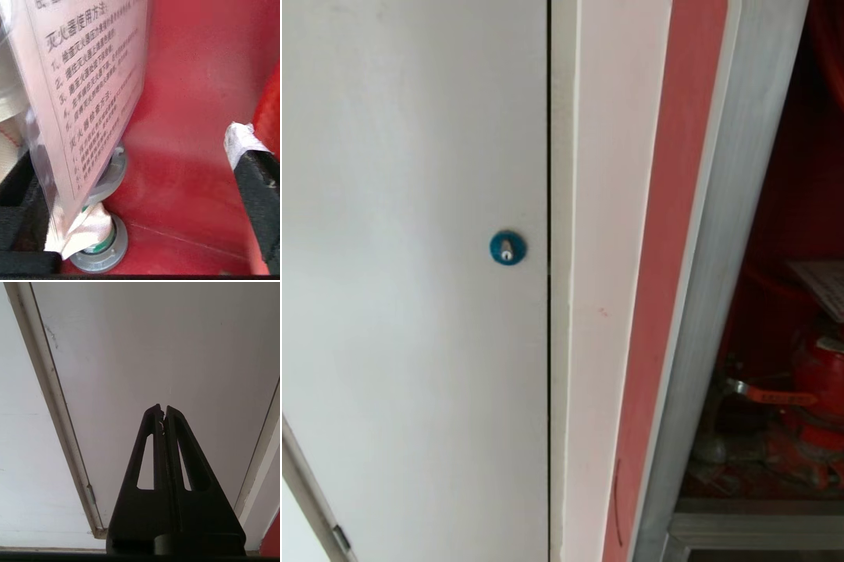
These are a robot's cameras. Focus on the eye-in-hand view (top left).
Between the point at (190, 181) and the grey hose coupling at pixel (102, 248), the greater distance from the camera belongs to the grey hose coupling at pixel (102, 248).
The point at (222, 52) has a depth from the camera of 19.8 centimeters.
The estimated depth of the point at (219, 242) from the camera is 42.2 centimeters.
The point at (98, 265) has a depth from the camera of 39.6 centimeters.
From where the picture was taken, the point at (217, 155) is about 28.1 centimeters away.
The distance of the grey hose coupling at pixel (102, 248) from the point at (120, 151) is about 21.6 centimeters.
